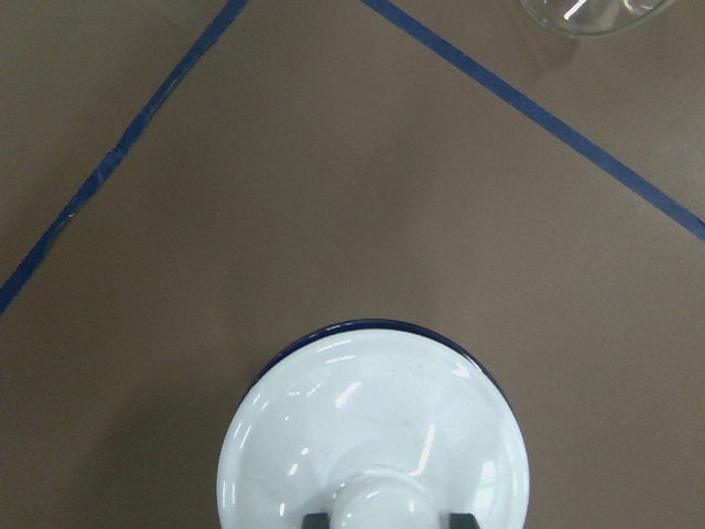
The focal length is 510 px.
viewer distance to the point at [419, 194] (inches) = 11.5
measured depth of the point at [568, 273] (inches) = 11.4
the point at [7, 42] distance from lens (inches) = 11.6
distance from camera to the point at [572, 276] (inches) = 11.4
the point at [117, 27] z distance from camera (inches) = 11.7
